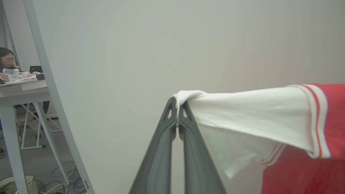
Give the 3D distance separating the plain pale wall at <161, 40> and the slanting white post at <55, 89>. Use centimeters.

23.0 cm

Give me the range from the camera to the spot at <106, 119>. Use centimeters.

36.7 cm

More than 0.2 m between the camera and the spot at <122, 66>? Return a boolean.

true

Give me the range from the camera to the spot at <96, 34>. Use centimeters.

23.5 cm

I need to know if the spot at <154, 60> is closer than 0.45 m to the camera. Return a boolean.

true

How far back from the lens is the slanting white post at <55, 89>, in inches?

9.9 in

